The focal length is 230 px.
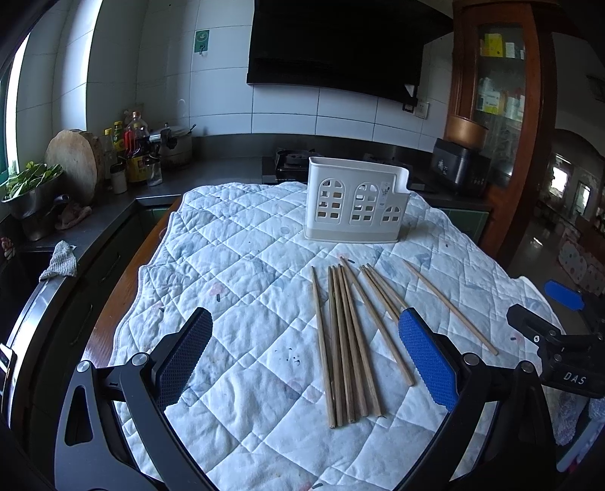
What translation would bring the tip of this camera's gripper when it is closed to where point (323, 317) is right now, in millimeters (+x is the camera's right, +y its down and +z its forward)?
(23, 58, 153)

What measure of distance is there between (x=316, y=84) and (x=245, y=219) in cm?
85.6

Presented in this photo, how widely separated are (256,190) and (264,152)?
22.74 inches

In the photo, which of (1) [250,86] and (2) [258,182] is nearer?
(2) [258,182]

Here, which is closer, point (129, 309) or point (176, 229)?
point (129, 309)

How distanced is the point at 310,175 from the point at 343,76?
899 mm

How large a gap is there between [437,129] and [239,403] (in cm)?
161.9

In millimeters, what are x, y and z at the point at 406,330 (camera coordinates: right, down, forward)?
(50, 43, 102)

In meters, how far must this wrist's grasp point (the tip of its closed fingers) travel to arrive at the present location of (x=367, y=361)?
0.15

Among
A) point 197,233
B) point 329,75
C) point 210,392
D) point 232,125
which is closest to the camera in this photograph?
point 210,392

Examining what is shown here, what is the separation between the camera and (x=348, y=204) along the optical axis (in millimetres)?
398

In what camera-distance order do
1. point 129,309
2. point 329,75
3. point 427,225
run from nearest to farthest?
point 129,309
point 427,225
point 329,75

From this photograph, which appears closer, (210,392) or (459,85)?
(210,392)

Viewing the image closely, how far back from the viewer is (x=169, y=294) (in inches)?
11.37

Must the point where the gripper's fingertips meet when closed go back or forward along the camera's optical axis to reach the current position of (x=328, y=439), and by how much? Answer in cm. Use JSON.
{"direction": "forward", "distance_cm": 2.4}

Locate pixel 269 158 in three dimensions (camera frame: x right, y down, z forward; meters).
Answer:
(-0.173, -0.407, 1.053)

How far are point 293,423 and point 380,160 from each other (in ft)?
3.60

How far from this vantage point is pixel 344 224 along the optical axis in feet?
1.38

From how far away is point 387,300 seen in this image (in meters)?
0.31

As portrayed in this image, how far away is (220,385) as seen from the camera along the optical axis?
0.630ft

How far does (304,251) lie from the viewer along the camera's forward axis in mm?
402

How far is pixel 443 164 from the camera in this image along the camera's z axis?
3.176 feet

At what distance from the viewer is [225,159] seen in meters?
1.04

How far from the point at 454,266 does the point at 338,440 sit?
1.270 ft

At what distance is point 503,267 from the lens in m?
1.01

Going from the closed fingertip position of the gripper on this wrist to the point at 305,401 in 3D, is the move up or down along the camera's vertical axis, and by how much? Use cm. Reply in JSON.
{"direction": "down", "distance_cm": 11.9}

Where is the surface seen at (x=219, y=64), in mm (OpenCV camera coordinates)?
(-418, -878, 833)
